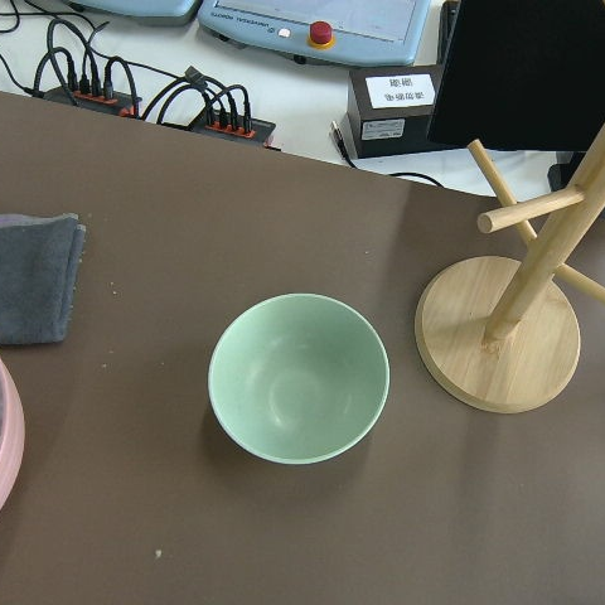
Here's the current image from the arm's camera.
width across the pale green bowl seen at (x=300, y=364): 13 centimetres
the pale green bowl seen at (x=300, y=364) depth (from camera): 48 centimetres
